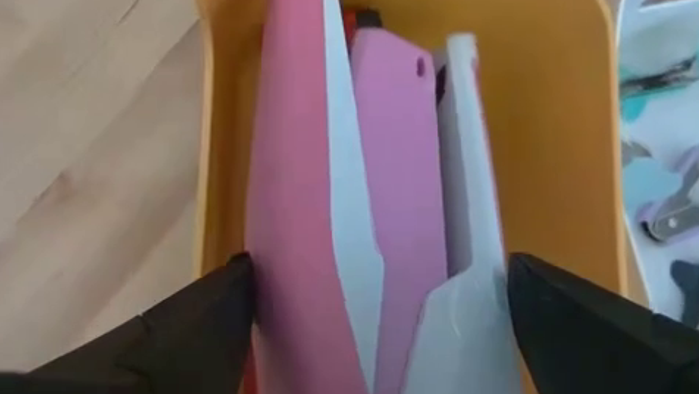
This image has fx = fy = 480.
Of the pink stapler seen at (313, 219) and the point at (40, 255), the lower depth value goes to the pink stapler seen at (313, 219).
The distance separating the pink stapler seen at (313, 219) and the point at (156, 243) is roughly 13.0 cm.
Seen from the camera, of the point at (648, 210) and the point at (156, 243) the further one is the point at (648, 210).
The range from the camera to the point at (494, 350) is 9.7 cm.
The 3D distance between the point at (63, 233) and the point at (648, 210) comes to 27.6 cm.
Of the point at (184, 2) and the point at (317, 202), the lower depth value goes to the point at (317, 202).
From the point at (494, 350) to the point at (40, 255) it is 18.5 cm.
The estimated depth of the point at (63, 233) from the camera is 19.7 cm.
